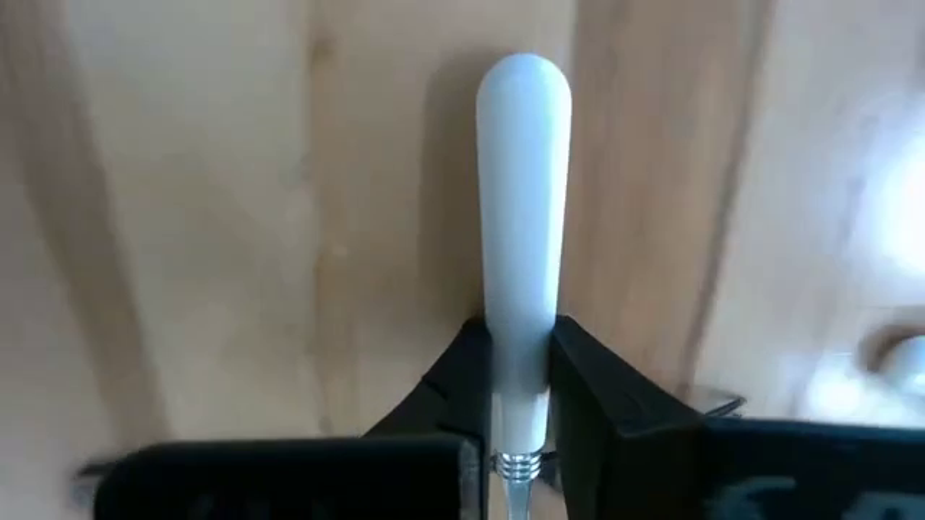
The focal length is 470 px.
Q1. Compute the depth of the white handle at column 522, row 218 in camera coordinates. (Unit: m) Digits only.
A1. 0.086

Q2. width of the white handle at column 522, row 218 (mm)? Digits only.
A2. 15

